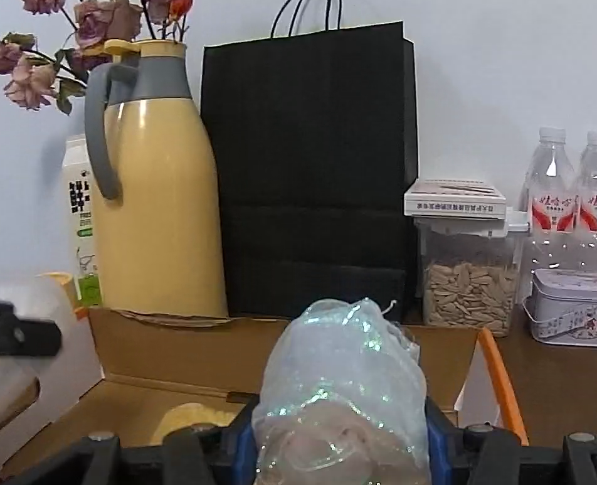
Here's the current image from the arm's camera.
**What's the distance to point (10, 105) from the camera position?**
Around 81.3cm.

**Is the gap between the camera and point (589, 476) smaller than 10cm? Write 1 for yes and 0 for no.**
1

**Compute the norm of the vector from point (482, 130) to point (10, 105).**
Around 88.8cm.

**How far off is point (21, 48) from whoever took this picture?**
Around 56.8cm.

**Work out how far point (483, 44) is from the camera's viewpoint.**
Around 51.0cm.

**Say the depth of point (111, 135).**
Around 41.5cm.

